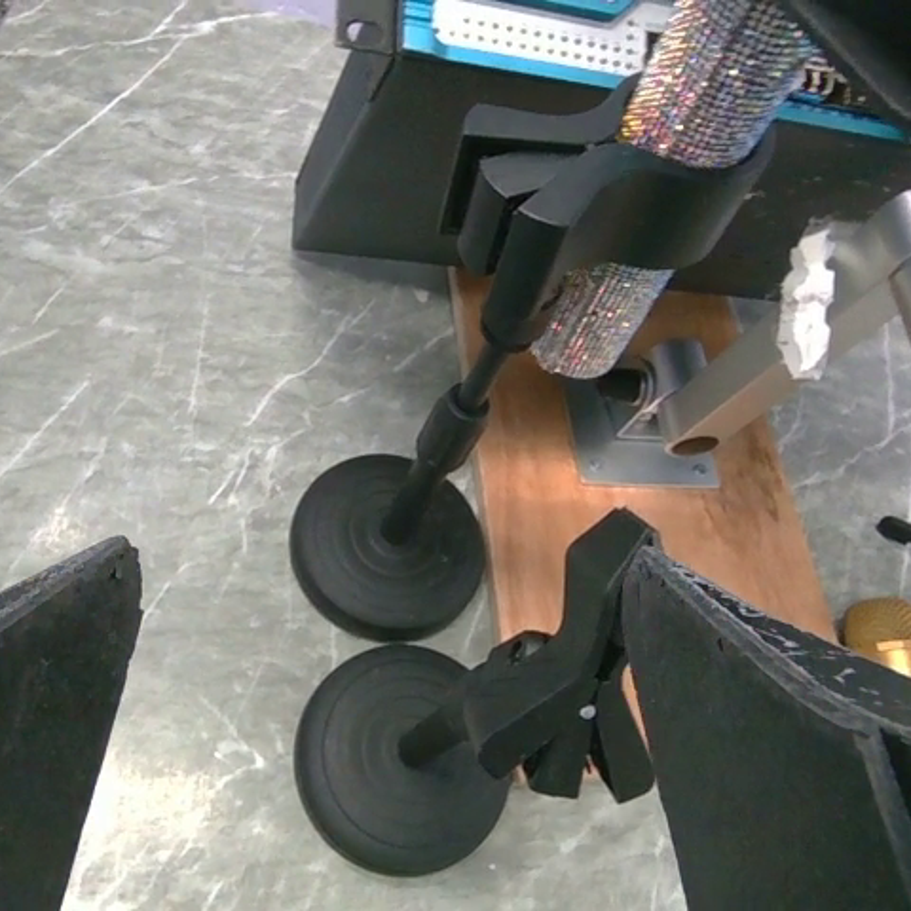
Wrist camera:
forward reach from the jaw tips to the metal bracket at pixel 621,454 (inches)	10
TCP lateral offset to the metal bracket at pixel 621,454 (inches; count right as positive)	5
